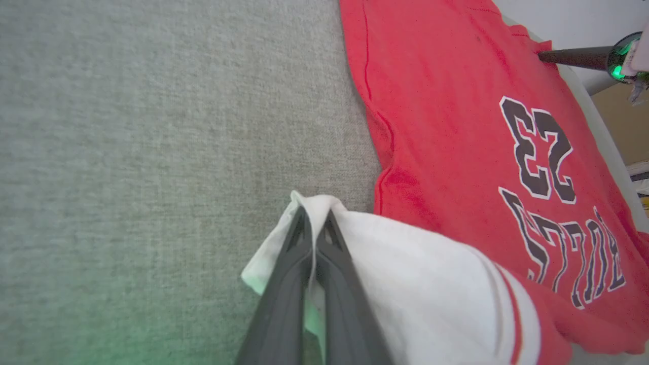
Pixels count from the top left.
Would you say the spot at (x=102, y=204) sits under 200 millimetres away from the camera? Return a boolean.
true

What's the depth to the spot at (x=451, y=109)? Roughly is fine. Spell it out.
one hundred fifty-eight millimetres

Need to know if the spot at (x=191, y=221) is further from the camera than the spot at (x=296, y=89). Return a boolean.
false

what is distance of the spot at (x=94, y=211) to the camera
Roughly is fine. Spell it out.
seventy millimetres

